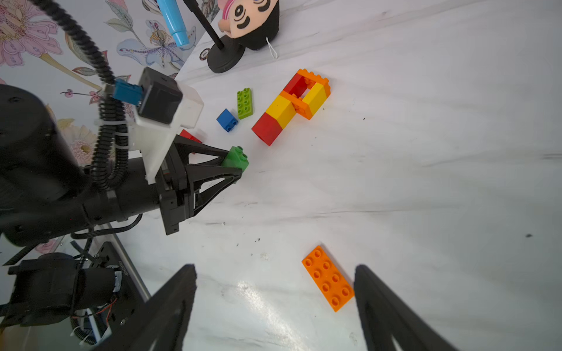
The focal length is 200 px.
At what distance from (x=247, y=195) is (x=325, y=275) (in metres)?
0.168

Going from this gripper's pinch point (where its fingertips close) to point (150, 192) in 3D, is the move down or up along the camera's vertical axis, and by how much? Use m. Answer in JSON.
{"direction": "up", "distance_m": 0.028}

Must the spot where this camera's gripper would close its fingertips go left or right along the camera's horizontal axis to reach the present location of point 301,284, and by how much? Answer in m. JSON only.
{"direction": "right", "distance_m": 0.035}

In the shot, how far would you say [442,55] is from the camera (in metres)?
0.288

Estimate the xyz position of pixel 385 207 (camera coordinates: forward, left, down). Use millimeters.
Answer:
(252, -142, 47)

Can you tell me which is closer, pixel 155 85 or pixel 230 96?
pixel 155 85

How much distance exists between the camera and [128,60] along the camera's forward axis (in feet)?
1.808

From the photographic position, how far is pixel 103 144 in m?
0.164

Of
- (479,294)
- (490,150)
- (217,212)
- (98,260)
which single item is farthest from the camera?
(98,260)

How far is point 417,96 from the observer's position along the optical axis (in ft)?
0.928

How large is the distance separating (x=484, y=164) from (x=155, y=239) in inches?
21.00

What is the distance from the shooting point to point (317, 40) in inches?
15.83

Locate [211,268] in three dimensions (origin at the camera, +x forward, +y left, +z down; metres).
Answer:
(0.325, 0.104, 0.154)

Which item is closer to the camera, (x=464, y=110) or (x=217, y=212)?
(x=464, y=110)

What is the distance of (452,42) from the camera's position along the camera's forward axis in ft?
0.944

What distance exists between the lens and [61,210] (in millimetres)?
172

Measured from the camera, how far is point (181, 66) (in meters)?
0.659

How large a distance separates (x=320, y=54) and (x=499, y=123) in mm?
283

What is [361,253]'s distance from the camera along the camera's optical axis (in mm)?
246

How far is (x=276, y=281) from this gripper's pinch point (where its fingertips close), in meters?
0.205

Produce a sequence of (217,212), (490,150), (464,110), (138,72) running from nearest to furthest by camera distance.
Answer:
(490,150), (464,110), (217,212), (138,72)

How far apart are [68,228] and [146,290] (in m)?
0.252

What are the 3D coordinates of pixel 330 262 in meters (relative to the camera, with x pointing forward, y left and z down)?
(0.250, -0.072, 0.112)

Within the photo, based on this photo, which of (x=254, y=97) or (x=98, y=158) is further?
(x=254, y=97)

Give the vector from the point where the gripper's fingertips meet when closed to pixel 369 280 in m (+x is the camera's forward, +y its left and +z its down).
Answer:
(-0.011, -0.040, -0.006)

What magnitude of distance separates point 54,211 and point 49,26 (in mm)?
499

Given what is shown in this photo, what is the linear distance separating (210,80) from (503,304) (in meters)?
0.602
